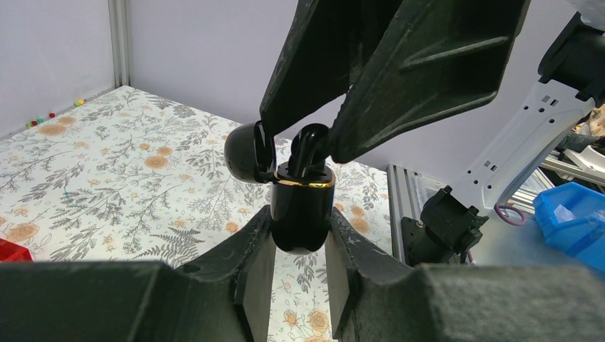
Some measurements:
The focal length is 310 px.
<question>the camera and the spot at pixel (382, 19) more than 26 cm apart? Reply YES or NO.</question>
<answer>NO</answer>
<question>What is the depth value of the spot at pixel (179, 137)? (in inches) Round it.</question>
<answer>26 in</answer>
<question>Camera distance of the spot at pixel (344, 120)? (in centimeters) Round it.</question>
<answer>9 cm</answer>
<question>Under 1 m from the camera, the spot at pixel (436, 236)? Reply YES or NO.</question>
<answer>YES</answer>
